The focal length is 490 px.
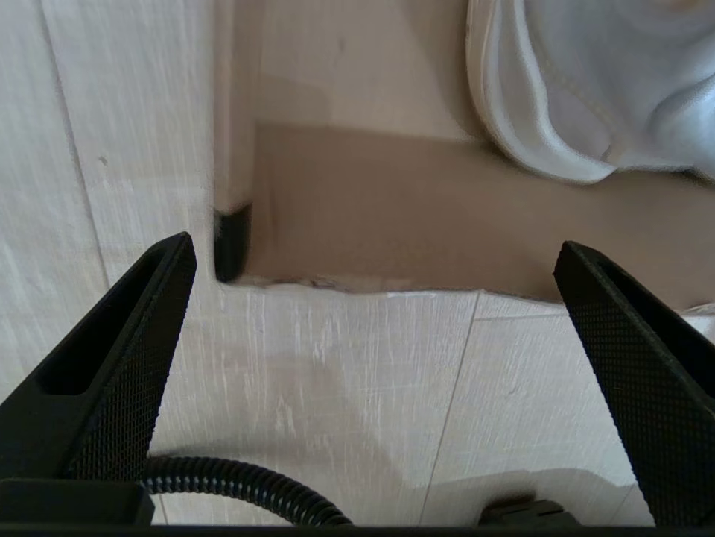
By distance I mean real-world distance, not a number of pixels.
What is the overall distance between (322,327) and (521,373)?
148 millimetres

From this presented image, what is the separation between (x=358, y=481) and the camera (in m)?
0.347

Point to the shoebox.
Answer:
(380,201)

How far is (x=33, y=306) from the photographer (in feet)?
0.704

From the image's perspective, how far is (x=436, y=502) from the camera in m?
0.384

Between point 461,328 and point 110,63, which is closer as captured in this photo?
point 110,63

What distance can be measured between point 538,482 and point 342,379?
22.7cm

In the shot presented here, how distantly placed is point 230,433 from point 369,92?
0.211 meters

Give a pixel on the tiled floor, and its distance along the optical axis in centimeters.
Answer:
(322, 388), 28.9 centimeters

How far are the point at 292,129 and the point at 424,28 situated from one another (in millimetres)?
66

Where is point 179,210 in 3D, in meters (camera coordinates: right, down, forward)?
(-0.079, -0.026, 0.209)

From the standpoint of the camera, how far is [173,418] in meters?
0.273

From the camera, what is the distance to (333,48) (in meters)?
0.191

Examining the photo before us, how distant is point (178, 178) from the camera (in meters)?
0.202

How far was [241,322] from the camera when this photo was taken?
0.817ft

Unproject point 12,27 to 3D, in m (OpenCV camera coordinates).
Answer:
(-0.118, -0.082, 0.159)

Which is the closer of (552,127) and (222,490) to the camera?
(552,127)

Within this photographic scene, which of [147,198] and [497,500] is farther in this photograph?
[497,500]

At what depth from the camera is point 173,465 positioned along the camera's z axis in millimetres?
284
